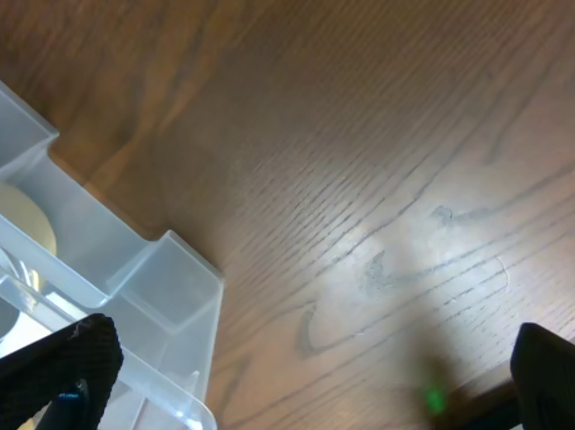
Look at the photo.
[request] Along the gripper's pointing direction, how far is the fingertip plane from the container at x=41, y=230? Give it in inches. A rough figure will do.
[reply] 8 in
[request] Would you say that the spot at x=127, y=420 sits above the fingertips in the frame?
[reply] no
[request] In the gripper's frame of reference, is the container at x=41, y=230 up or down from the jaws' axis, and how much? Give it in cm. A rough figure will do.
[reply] down: 8 cm
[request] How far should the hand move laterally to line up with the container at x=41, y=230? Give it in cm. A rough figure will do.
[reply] left: 21 cm
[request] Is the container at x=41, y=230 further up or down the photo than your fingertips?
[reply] up
